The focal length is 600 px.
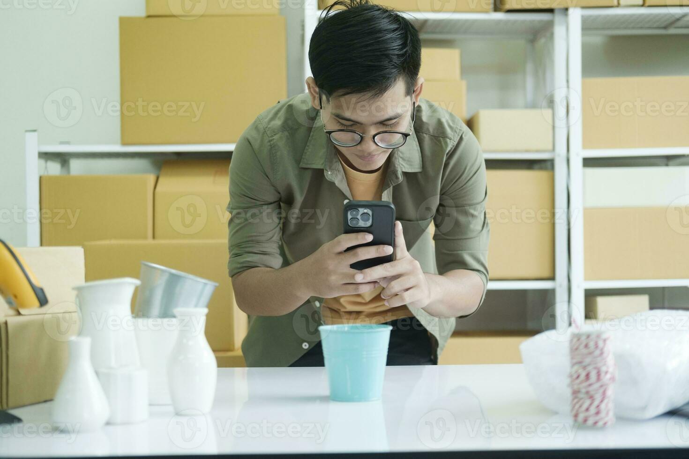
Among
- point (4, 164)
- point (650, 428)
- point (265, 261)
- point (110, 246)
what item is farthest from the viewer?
point (4, 164)

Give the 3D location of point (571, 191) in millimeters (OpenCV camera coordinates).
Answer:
(771, -130, 2037)

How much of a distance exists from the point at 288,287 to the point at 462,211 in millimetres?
423

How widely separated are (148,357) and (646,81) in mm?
1942

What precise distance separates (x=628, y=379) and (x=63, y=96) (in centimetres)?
226

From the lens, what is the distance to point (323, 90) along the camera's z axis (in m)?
1.07

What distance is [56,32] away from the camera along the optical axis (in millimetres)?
2314

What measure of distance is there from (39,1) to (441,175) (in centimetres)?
191

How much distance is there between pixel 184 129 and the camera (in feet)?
6.44

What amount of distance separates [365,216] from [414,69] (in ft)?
1.14

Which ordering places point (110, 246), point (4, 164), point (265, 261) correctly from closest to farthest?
point (265, 261) → point (110, 246) → point (4, 164)

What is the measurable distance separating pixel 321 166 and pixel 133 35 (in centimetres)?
107

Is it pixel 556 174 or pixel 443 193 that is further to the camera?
pixel 556 174

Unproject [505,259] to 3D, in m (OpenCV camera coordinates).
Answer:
(0.55, 0.10, 2.05)

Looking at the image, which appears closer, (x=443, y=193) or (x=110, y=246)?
(x=443, y=193)

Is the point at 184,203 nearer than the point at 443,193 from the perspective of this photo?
No

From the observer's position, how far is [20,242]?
7.60 ft

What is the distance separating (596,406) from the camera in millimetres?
649

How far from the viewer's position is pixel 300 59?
7.61ft

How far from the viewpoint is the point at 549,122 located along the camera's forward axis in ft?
6.75

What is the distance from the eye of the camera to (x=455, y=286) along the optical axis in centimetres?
117

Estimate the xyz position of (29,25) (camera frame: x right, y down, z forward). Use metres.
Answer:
(-1.21, -0.79, 2.31)

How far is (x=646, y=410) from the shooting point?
0.67 m
